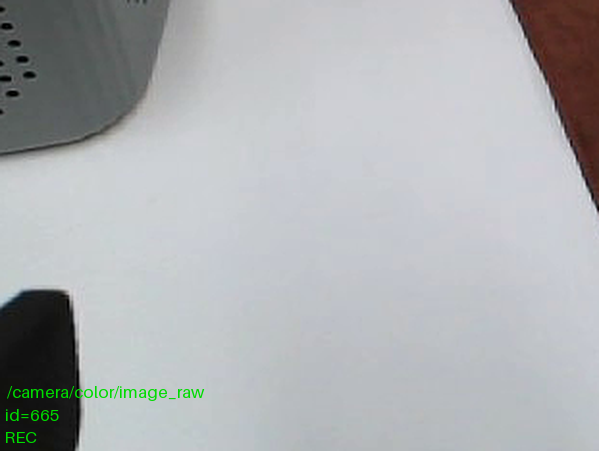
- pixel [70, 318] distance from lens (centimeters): 12.1
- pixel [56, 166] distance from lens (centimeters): 45.8
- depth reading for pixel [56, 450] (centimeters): 11.8
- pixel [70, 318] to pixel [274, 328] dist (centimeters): 28.3
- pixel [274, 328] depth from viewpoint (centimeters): 40.1
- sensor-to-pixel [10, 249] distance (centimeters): 43.4
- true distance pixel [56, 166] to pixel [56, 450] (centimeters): 35.5
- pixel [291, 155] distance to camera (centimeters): 45.0
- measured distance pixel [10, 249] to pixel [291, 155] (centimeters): 13.1
